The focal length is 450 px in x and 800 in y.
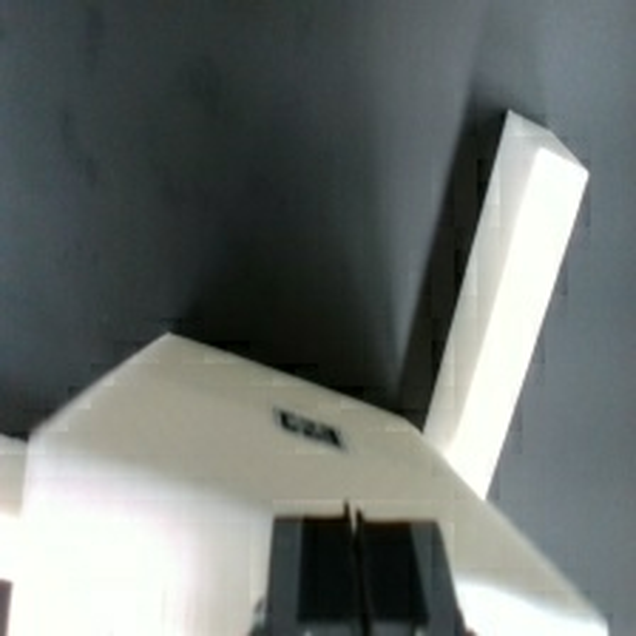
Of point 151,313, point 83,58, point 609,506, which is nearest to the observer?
point 83,58

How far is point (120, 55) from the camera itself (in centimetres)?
17.9

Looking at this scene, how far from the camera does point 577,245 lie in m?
0.208

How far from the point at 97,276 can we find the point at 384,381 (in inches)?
5.42

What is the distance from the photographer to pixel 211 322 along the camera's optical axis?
21.2 centimetres

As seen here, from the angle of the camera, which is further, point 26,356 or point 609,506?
point 609,506

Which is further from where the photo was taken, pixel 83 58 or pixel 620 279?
pixel 620 279

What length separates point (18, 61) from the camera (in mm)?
179

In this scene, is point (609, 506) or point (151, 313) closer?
point (151, 313)

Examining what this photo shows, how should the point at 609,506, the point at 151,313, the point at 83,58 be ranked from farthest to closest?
the point at 609,506, the point at 151,313, the point at 83,58

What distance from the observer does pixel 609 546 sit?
10.27 inches

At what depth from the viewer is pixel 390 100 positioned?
0.614 feet

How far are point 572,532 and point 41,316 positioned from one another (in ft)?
0.936

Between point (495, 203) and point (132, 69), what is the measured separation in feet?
0.501

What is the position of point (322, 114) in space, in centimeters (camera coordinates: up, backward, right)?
(4.7, -18.8, 0.0)

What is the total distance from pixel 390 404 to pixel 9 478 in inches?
7.36

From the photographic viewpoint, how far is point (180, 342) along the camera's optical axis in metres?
0.208

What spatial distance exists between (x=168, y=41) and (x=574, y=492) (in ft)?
0.793

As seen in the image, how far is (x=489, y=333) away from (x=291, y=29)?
106 mm

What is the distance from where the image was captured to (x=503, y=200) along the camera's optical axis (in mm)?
185

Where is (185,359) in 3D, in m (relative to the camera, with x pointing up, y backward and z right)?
(-0.009, -0.158, -0.048)

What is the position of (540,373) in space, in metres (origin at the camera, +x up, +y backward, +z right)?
(-0.017, -0.226, 0.110)

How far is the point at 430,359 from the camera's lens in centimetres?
22.1
